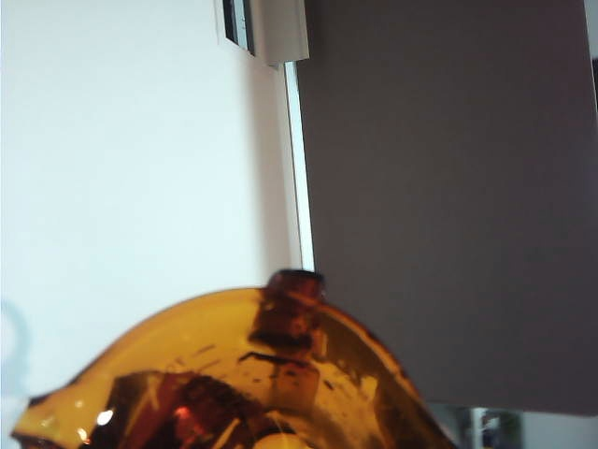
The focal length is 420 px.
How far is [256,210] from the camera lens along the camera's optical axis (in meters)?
0.471

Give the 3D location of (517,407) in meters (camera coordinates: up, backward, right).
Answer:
(-0.190, -0.440, 0.219)

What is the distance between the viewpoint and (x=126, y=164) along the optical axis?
1.002ft

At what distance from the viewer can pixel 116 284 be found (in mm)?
288

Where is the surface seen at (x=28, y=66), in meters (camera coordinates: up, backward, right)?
(0.090, -0.244, -0.158)

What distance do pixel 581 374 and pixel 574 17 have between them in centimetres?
34.5

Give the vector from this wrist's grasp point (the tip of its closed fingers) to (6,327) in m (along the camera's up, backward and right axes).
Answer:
(-0.017, -0.124, -0.145)

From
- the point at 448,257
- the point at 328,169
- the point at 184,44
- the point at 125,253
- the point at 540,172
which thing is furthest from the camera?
the point at 328,169

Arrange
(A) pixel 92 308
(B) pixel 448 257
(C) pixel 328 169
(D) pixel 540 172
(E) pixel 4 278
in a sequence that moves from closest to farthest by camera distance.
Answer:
(E) pixel 4 278 → (A) pixel 92 308 → (D) pixel 540 172 → (B) pixel 448 257 → (C) pixel 328 169

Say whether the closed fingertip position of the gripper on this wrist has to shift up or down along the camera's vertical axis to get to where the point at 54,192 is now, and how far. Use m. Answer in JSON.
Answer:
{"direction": "up", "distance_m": 0.055}

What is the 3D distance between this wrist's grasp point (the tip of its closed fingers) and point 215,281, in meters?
0.304

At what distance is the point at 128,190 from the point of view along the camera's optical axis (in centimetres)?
30.5

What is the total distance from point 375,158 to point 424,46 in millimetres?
132

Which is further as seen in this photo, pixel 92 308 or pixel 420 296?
pixel 420 296

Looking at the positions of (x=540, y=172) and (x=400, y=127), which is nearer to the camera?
(x=540, y=172)

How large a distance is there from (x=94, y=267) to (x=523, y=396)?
0.421m

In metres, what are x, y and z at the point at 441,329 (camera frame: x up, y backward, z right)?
(-0.117, -0.469, 0.151)

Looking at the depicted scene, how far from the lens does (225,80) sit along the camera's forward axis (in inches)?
17.19

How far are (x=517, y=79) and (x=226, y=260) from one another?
1.124ft

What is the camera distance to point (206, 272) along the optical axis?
0.379 m

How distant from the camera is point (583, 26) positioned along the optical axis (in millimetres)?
405

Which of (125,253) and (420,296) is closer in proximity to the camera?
(125,253)

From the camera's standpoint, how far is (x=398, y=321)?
1.608 ft

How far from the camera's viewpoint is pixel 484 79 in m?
0.445

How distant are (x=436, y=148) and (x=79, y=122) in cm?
34.8

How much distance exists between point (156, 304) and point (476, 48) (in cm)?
40.2

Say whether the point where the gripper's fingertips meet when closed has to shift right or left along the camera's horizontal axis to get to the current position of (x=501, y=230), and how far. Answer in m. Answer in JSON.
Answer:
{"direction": "right", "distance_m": 0.212}
